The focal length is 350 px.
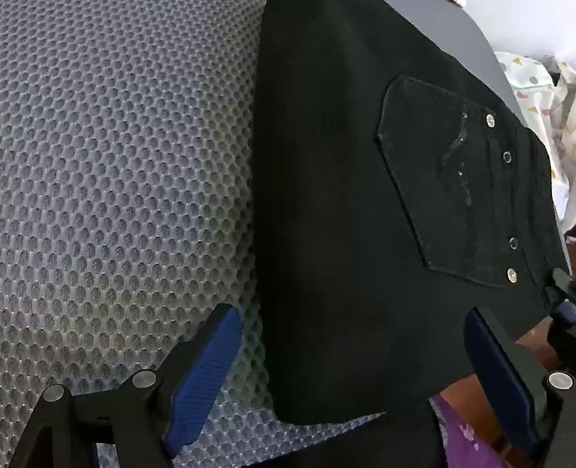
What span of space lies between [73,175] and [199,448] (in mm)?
122

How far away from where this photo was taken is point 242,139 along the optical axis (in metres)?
0.18

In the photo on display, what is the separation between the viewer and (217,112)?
171 mm

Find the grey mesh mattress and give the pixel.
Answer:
[67, 115]

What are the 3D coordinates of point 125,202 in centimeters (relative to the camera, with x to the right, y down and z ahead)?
(-6.9, -1.2, 13.6)

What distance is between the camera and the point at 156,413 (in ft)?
0.23

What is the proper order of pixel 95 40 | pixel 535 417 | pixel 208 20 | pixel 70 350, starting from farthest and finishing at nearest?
1. pixel 208 20
2. pixel 95 40
3. pixel 70 350
4. pixel 535 417

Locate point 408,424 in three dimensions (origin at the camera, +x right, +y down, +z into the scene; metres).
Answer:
(0.074, 0.128, 0.195)

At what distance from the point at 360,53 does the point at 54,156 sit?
5.71 inches

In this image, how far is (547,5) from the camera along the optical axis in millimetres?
594

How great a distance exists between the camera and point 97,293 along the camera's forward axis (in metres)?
0.12

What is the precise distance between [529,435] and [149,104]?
189mm

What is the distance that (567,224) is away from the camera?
80.2cm

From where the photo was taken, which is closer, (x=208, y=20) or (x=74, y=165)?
(x=74, y=165)

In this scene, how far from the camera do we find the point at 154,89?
15.4cm

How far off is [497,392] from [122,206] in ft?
0.49

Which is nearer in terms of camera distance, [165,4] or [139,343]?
[139,343]

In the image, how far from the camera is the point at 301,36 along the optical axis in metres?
0.14
